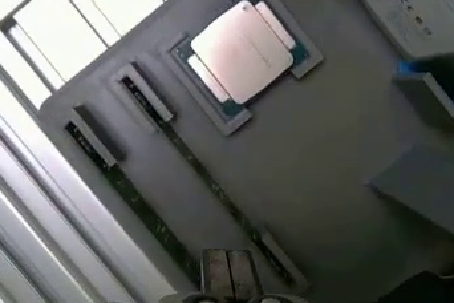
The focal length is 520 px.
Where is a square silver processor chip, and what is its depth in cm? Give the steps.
Pixel: (238, 49)
Opposite edges: (204, 82), (279, 22)
Apparent size = √((279 − 204)² + (82 − 22)²) = 96 px
True size ≈ 4.8 cm
Depth = focal length × true size / apparent size = 520 × 4.8 / 96 = 26.0 cm
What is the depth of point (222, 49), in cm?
26.3
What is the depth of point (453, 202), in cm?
20.4
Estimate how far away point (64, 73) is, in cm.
28.5
